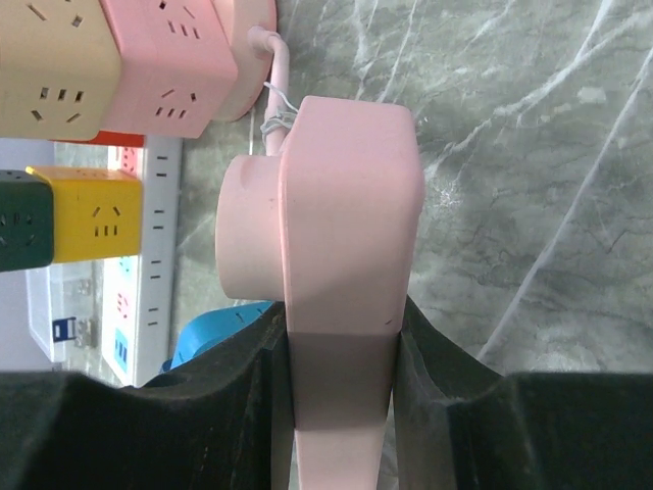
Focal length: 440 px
- Seen from the camera, to align the gripper with the socket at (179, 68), should I move the gripper right or left?
- Left.
- Which way, left or right, would I slide the gripper in a photo edit to move it away from the socket?
- Right.
- If a function returns true when its first argument is nearer the camera, does `check(the socket, the pink plug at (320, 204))` return true?
- No.
- Compared with the socket, does the pink plug need the focus ring turned more toward minimum focus?
- Yes.
